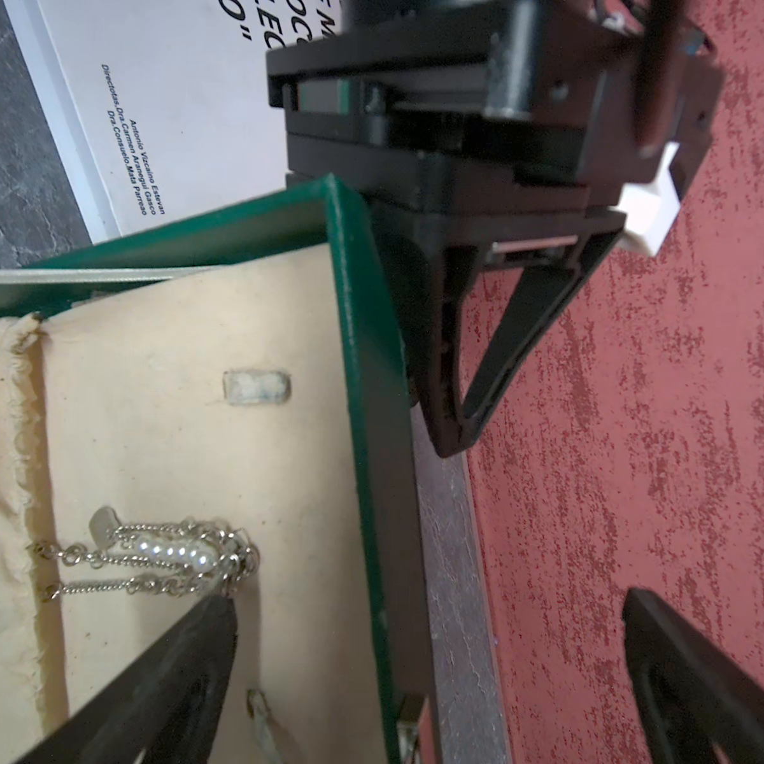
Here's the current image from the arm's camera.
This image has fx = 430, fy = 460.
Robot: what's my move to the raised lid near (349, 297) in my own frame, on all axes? Left 1.5 cm, up 6.3 cm, forward 1.7 cm
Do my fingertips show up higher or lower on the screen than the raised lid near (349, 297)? Lower
